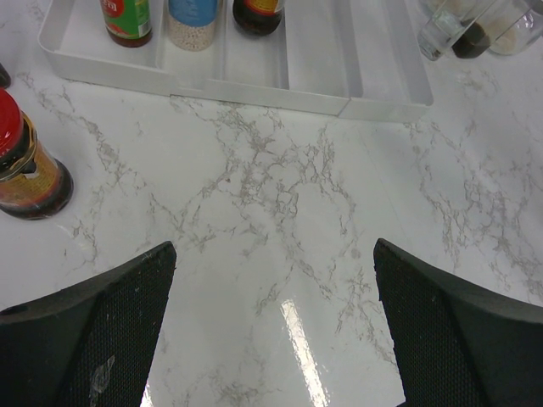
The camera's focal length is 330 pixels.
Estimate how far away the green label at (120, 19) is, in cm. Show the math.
True size ≈ 4.9 cm
Edges: (104, 19), (149, 19)
Apparent size = 149 − 104 = 45 px
Distance from the camera = focal length × true size / apparent size = 330 × 4.9 / 45 = 35.9 cm
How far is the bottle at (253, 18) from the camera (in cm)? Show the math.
True size ≈ 6.3 cm
Edges: (234, 18), (282, 18)
Apparent size = 282 − 234 = 48 px
Distance from the camera = focal length × true size / apparent size = 330 × 6.3 / 48 = 43.3 cm
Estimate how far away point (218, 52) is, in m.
0.445
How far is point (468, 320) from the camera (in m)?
0.073
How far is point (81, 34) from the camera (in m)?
0.403
